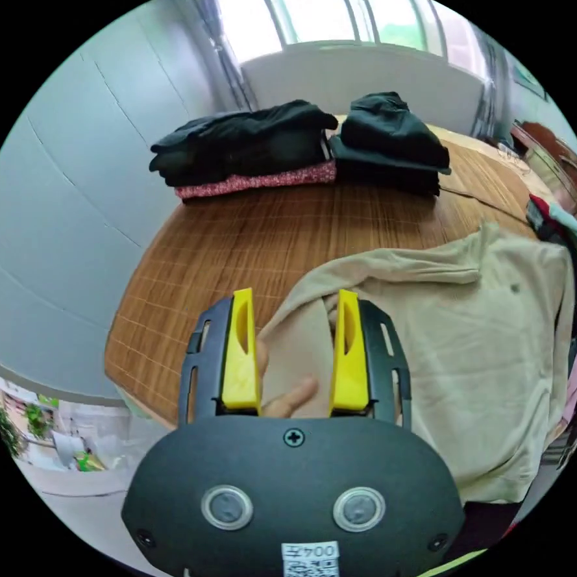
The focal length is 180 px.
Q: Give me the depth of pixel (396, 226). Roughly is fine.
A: Around 428mm
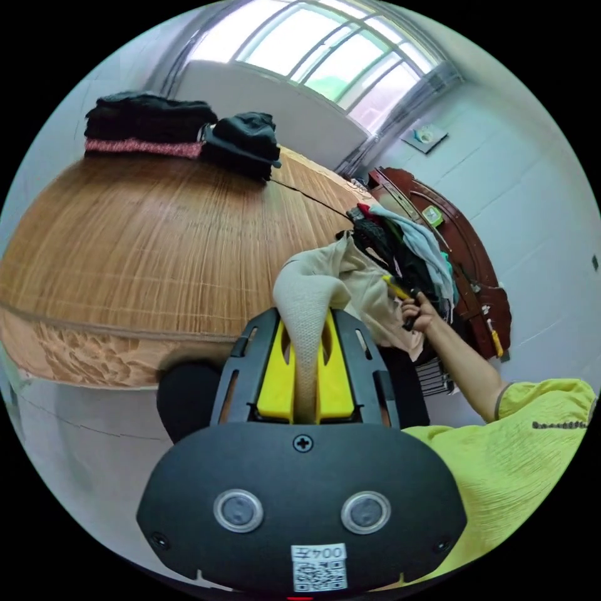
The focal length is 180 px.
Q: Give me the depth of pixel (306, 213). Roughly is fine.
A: Around 759mm
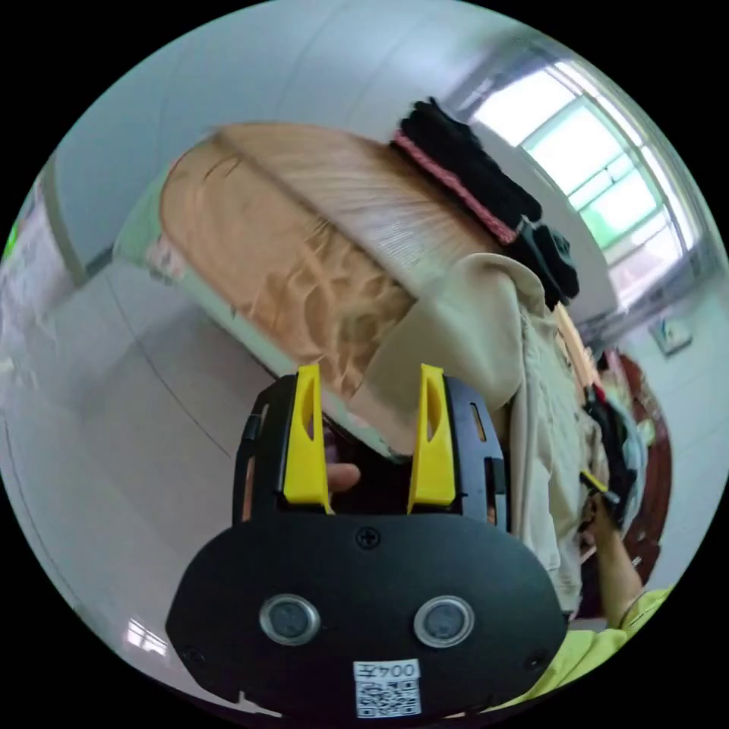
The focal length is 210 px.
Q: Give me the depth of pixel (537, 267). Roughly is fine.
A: Around 642mm
